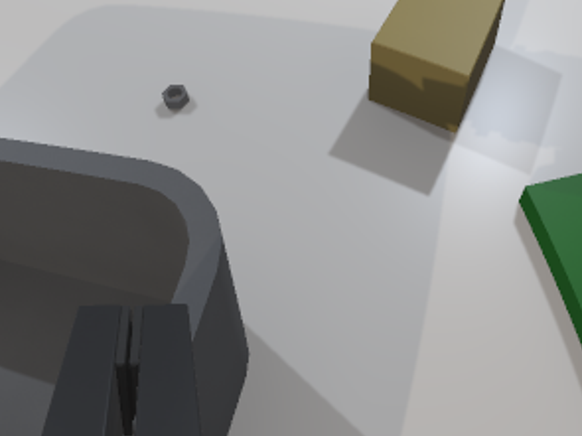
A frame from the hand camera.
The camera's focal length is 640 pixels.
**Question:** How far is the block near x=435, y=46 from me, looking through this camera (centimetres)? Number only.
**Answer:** 23.1

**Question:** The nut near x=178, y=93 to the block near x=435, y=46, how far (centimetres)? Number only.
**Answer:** 10.7

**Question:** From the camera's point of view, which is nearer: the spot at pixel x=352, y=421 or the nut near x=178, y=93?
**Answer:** spot at pixel x=352, y=421

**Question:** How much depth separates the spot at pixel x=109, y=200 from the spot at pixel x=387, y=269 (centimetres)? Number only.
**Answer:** 5.8

